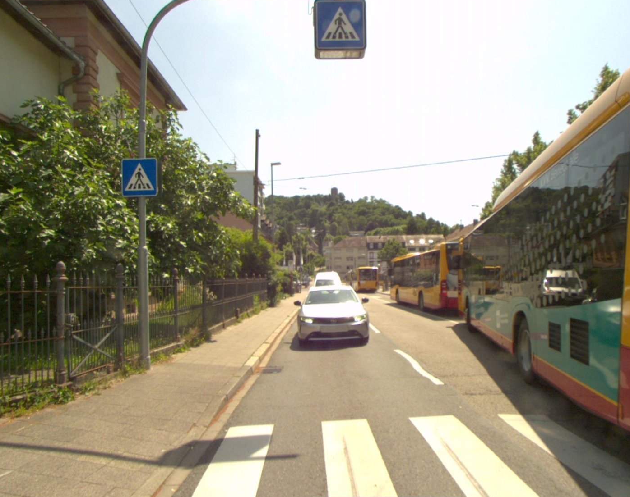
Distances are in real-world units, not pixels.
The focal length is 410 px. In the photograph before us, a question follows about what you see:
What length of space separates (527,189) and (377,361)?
166 inches

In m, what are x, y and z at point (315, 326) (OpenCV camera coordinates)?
(-0.01, 1.87, 9.51)

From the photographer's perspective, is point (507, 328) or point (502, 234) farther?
point (502, 234)

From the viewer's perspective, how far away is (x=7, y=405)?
4.52 m

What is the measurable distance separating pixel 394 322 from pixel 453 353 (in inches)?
247

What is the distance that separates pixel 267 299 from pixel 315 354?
1353 cm

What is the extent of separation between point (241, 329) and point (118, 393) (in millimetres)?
7638

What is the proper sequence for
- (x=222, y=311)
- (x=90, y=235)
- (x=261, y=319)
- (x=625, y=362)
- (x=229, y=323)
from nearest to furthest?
(x=625, y=362) → (x=90, y=235) → (x=222, y=311) → (x=229, y=323) → (x=261, y=319)

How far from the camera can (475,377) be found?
21.3 feet

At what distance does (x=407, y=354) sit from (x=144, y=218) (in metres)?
6.55

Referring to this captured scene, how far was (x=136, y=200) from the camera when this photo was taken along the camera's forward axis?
6.62m

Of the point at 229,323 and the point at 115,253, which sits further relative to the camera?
the point at 229,323

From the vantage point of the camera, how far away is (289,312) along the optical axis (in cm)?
2138

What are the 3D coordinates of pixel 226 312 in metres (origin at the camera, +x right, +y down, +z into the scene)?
(-2.82, 2.06, 12.81)

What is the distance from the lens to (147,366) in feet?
22.3

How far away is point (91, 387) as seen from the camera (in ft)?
17.6

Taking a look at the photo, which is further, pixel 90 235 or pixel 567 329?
pixel 90 235

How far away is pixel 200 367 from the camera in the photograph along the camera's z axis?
7.52 metres

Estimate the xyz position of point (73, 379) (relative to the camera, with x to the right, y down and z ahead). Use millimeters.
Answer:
(-3425, 1861, 5657)

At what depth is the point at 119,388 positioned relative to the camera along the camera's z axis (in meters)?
5.90

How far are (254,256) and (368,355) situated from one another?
599 inches

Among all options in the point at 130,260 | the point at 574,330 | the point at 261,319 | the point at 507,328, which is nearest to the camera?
the point at 574,330

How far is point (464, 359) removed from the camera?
792 cm
